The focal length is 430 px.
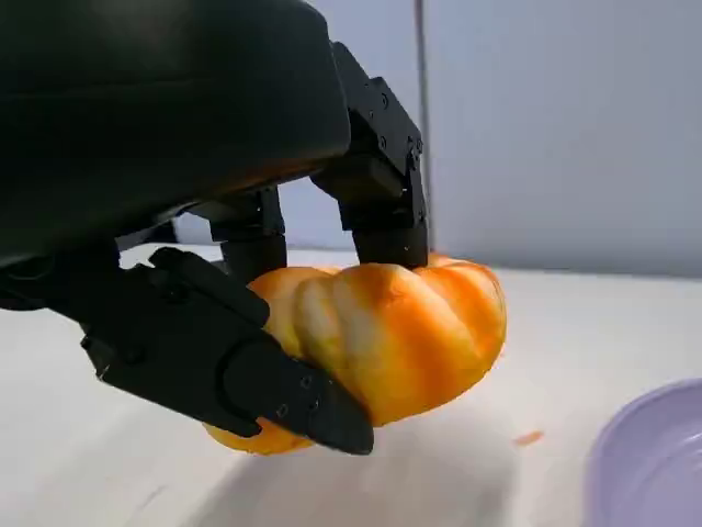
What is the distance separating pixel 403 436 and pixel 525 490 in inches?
2.34

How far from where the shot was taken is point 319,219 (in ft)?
1.538

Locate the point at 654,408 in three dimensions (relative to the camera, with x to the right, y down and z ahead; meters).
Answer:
(0.125, 0.061, 0.179)

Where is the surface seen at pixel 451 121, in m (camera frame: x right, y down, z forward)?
(0.081, -0.124, 0.372)

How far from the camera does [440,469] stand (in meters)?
0.186

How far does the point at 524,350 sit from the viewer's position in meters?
0.266

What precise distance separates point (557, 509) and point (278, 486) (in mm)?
113

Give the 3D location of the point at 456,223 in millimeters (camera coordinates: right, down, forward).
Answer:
(94, -39, 407)

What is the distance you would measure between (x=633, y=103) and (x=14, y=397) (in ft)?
1.553

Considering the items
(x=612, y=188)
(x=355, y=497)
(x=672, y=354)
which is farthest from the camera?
(x=612, y=188)

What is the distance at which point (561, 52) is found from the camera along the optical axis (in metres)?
0.324

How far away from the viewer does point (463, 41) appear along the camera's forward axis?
1.120ft

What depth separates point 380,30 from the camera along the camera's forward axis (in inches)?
13.94

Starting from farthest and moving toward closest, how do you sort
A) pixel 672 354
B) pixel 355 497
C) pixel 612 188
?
pixel 612 188 > pixel 672 354 > pixel 355 497

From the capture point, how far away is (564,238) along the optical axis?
1.231ft

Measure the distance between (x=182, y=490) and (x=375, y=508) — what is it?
0.285 ft

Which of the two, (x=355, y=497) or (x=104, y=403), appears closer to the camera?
(x=355, y=497)

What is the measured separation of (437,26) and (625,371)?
285 millimetres

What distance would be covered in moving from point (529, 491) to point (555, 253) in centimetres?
25.8

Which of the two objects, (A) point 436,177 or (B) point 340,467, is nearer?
(B) point 340,467

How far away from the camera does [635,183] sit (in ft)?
1.111

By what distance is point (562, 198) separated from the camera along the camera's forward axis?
365 mm
